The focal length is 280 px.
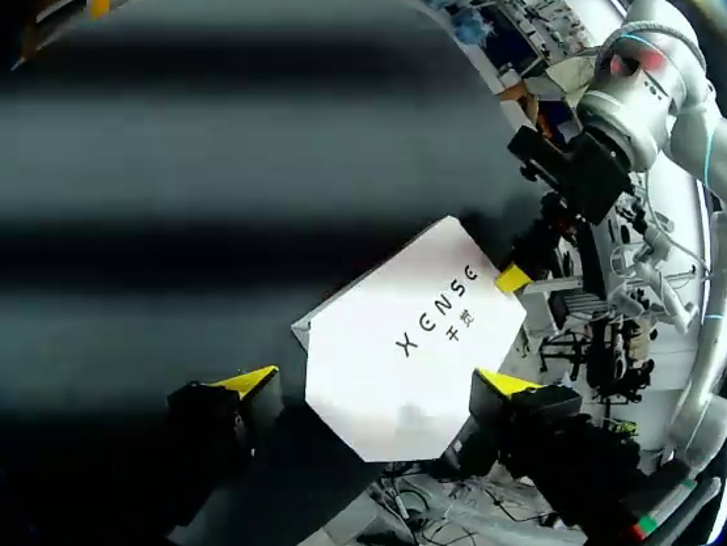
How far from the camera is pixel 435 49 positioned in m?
0.439

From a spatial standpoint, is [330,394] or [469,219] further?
[469,219]

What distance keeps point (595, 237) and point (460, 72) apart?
1.073 m

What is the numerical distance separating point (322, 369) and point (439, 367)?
0.351ft

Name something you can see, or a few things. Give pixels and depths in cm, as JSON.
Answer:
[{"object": "box", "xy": [409, 339], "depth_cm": 22.2}]

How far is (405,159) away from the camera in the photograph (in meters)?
0.314

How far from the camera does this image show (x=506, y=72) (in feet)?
8.865

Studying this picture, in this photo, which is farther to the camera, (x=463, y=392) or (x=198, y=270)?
(x=463, y=392)

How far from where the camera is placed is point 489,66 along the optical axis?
2719mm

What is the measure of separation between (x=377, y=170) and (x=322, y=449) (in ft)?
0.938

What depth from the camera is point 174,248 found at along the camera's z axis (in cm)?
17.4

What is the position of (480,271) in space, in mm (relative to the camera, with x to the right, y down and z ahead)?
(128, -2, 286)

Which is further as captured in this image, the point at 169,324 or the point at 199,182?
the point at 199,182

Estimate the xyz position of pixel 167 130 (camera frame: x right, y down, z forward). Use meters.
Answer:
(-0.175, -0.125, 0.174)

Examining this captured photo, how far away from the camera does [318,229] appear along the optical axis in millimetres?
242

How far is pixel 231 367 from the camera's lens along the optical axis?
18.5cm

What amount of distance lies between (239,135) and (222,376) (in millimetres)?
205

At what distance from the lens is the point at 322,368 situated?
7.23 inches
